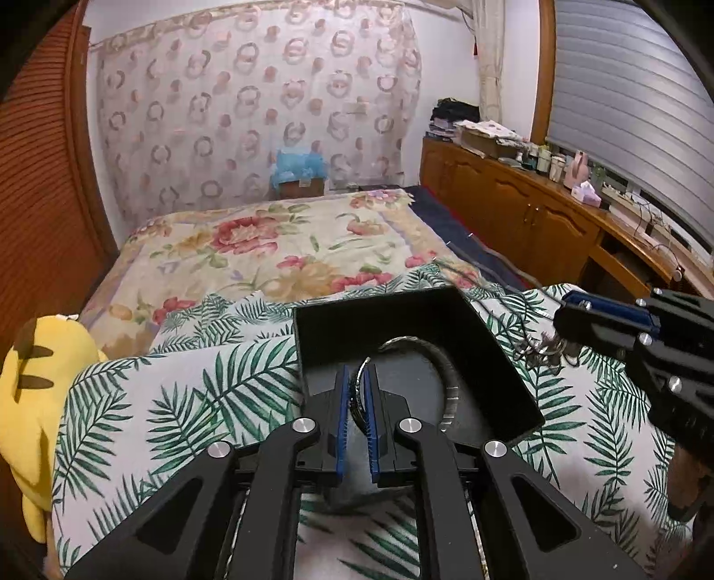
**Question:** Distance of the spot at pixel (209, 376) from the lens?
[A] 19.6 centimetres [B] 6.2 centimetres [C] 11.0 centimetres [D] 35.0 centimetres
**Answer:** [A] 19.6 centimetres

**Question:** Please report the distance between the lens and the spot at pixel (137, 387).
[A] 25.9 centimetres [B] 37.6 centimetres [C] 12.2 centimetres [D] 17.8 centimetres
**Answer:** [D] 17.8 centimetres

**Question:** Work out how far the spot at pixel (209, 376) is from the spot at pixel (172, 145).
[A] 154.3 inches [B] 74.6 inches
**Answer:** [B] 74.6 inches

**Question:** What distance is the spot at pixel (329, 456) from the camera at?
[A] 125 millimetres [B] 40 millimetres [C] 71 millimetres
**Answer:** [C] 71 millimetres

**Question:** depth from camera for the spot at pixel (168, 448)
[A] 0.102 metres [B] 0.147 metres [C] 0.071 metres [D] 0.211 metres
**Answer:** [B] 0.147 metres

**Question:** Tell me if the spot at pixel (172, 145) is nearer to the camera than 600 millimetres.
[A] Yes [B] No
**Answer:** [B] No

